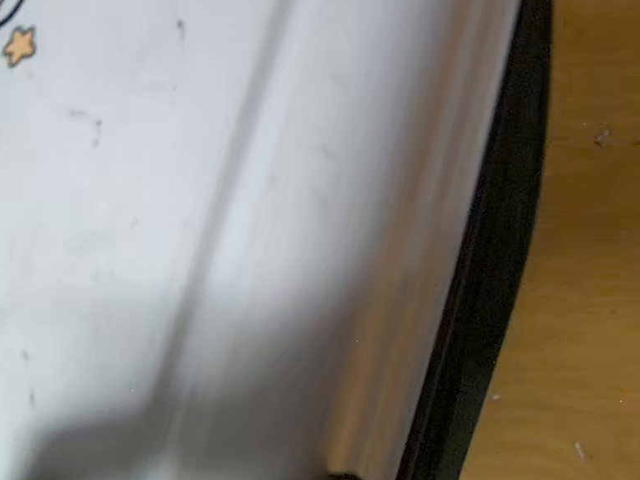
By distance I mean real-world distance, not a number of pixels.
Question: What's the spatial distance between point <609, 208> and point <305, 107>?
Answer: 26.1 centimeters.

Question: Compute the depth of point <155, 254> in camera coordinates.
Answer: 9.3 centimeters.

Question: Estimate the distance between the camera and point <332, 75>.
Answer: 9.0 centimeters.

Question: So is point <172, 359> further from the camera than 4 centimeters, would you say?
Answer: Yes.

